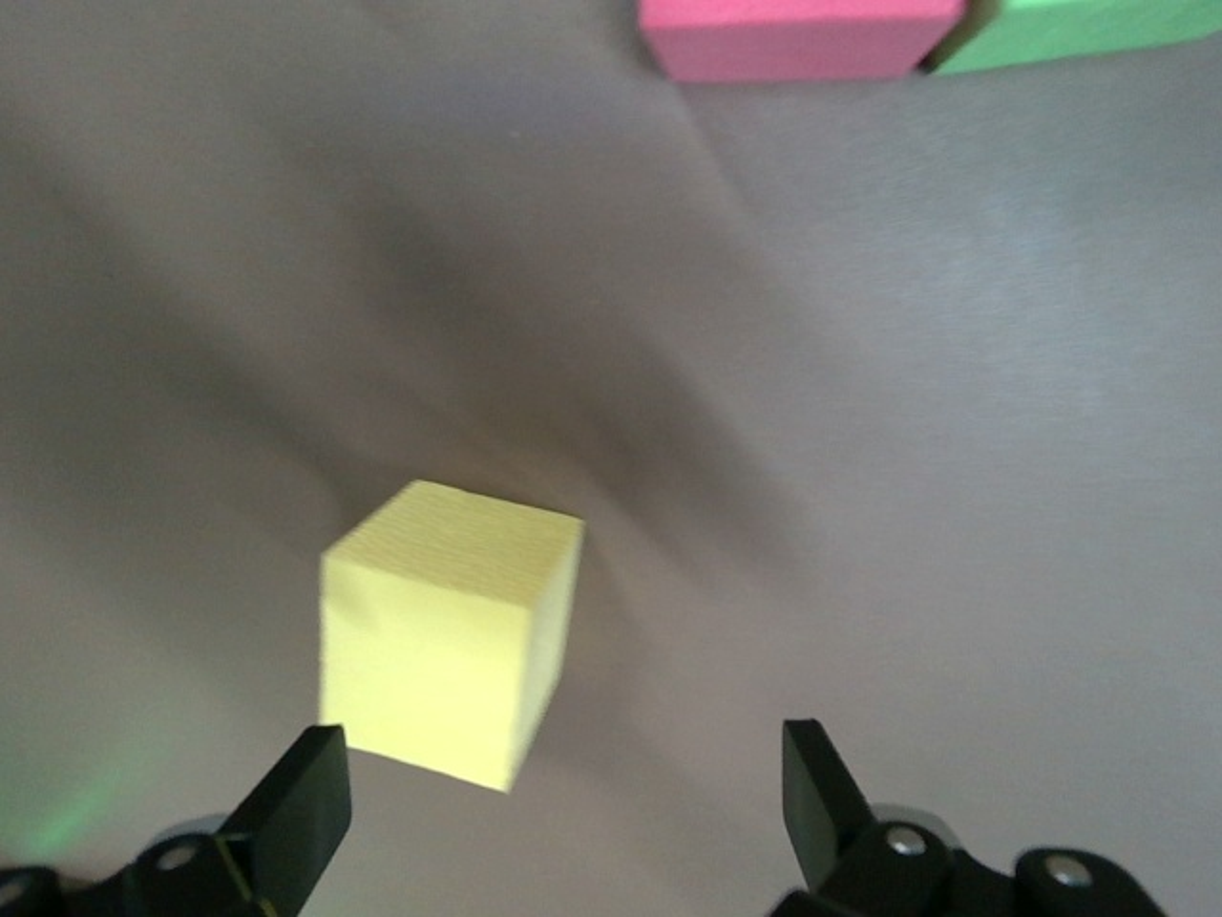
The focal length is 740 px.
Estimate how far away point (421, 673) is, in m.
0.203
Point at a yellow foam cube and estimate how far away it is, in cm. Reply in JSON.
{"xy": [447, 591], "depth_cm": 19.4}
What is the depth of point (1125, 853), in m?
0.242
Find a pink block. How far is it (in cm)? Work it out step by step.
Pixel: (701, 39)
Edge pixels: (648, 41), (938, 41)
Size in the image = 938 − 648 = 290 px
Real size ≈ 6.0 cm
Distance from the camera = focal length × real size ÷ size in the image = 740 × 6.0 ÷ 290 = 15.3 cm
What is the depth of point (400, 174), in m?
0.219
